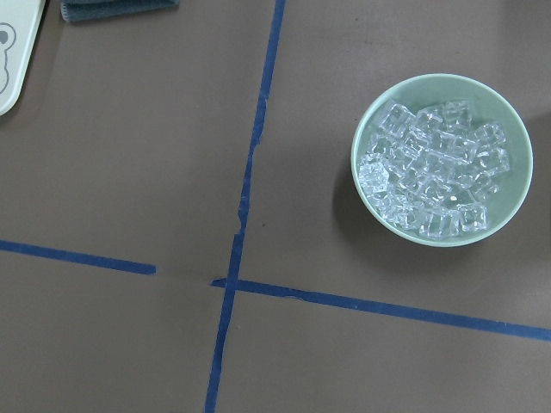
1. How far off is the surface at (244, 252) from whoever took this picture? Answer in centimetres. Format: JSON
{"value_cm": 36.7}
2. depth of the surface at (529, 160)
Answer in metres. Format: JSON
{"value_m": 0.305}
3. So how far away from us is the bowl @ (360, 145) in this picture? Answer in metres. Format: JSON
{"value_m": 0.327}
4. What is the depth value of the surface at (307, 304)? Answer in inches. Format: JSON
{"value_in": 14.1}
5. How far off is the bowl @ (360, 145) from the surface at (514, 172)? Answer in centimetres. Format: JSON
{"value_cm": 12.3}
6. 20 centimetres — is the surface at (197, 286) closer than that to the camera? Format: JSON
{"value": false}
